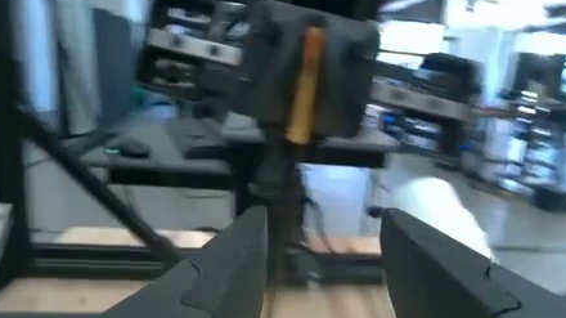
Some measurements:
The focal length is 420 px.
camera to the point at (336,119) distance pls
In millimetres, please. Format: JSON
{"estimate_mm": 205}
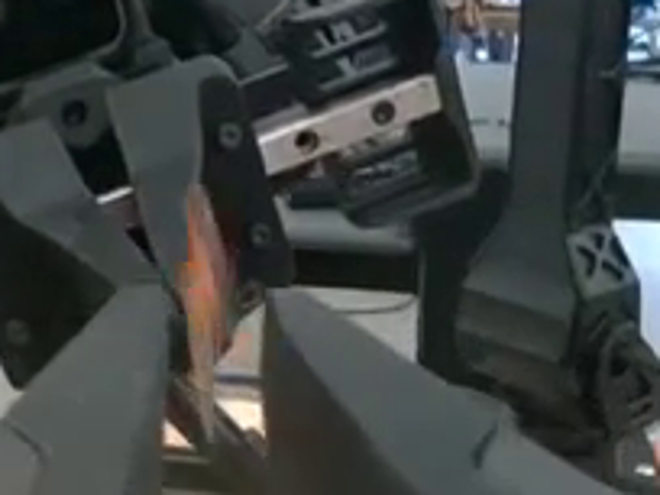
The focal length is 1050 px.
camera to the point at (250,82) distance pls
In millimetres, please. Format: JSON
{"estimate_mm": 259}
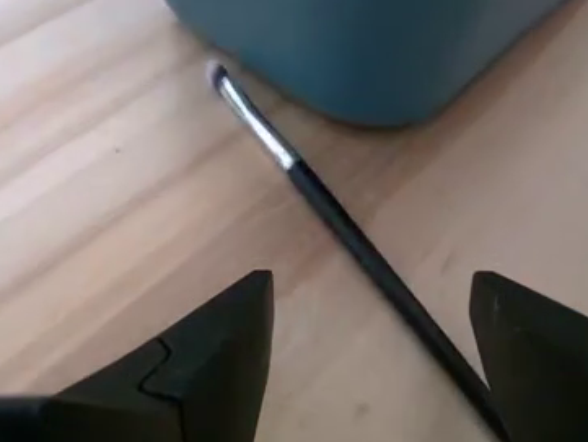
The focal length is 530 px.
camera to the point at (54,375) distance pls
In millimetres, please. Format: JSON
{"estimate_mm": 123}
